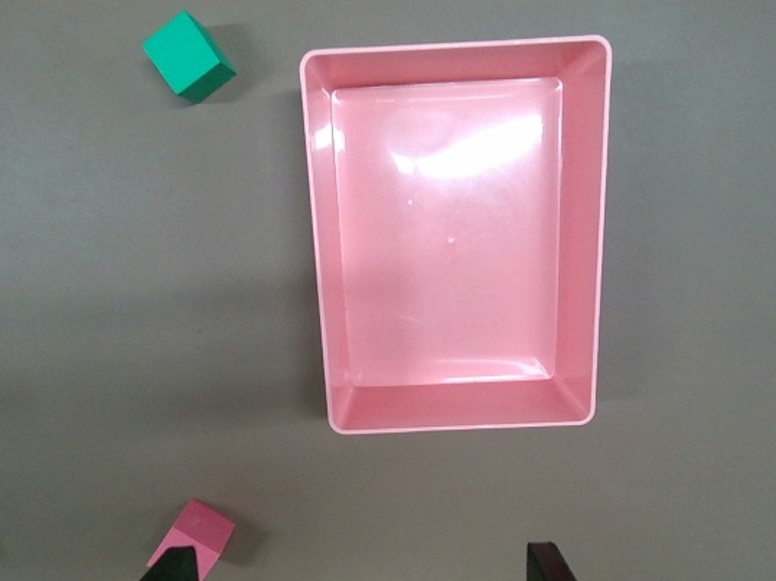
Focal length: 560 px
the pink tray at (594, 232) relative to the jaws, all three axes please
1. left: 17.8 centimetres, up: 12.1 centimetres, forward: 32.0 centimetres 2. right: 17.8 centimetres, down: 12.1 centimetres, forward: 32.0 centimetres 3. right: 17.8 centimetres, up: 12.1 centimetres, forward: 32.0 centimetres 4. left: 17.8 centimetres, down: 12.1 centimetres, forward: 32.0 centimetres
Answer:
3
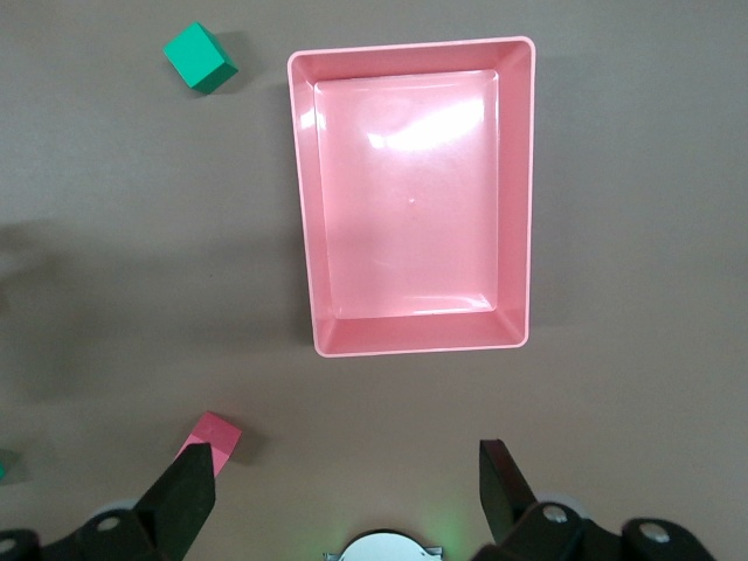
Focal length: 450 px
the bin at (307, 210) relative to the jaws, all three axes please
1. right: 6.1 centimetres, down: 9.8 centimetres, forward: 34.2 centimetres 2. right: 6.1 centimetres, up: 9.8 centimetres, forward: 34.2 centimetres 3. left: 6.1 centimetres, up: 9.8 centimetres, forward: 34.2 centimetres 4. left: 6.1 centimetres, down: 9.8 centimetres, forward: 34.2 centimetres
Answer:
3
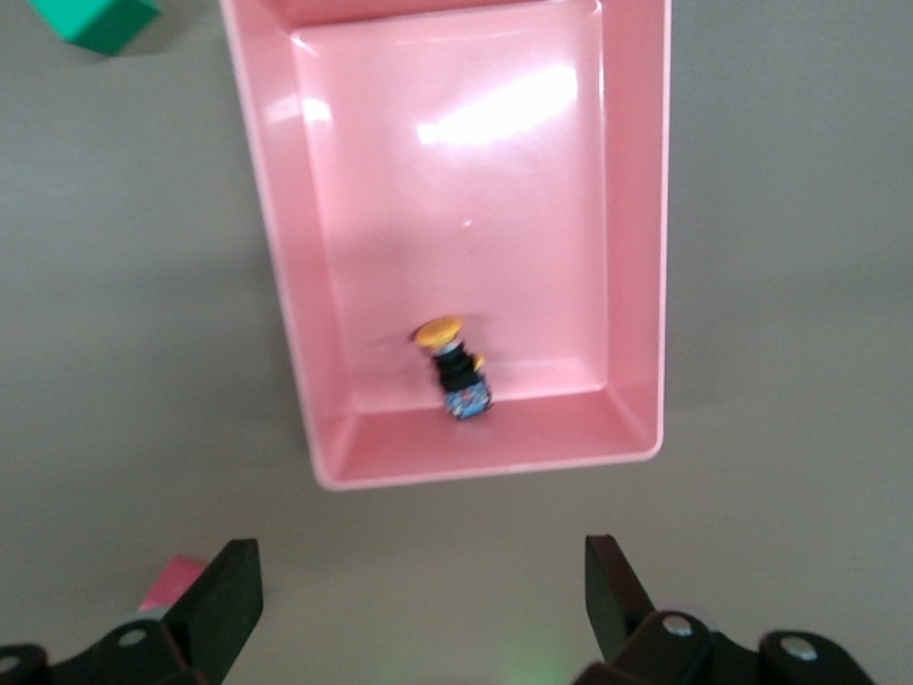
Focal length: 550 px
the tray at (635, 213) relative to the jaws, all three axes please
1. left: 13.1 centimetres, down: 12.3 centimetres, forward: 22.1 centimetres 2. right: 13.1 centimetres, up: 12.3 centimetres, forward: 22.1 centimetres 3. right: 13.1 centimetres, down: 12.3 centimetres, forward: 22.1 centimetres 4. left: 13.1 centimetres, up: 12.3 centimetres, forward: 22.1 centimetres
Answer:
2
